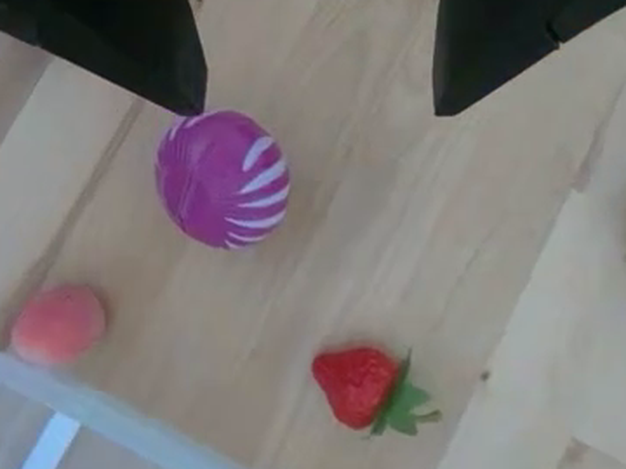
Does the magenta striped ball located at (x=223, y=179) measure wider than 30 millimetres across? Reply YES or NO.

YES.

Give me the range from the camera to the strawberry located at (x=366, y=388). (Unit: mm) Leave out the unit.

216

